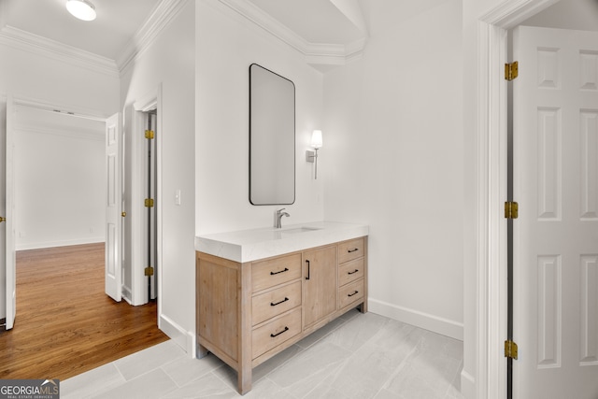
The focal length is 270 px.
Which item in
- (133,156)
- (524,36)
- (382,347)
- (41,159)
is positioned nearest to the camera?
(524,36)

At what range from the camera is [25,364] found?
1935mm

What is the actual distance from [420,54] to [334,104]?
0.98m

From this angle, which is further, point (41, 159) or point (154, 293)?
point (41, 159)

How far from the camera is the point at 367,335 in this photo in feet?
7.77

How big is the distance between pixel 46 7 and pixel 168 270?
101 inches

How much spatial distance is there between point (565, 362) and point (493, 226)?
835 millimetres

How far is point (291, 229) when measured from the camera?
2.59 meters

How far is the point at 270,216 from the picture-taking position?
8.75 feet

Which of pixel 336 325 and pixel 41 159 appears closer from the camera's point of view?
pixel 336 325

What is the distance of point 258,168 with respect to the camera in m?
2.52

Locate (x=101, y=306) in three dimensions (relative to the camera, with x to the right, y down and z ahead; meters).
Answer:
(-2.16, 1.16, 2.99)

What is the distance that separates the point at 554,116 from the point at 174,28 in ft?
9.12

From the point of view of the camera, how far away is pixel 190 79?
2121mm

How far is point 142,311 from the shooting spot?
2891 millimetres

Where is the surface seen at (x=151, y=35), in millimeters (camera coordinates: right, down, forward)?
(-1420, -1587, 2643)

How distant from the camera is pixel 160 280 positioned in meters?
2.51

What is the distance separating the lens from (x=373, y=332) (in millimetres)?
2438

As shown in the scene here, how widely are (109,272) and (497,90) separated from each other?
13.5ft

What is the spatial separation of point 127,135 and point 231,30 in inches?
69.5

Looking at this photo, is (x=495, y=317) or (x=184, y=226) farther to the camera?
(x=184, y=226)

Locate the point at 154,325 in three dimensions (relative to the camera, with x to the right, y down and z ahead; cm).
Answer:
(-136, 119, 257)

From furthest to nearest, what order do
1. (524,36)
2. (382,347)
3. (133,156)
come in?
(133,156) > (382,347) > (524,36)
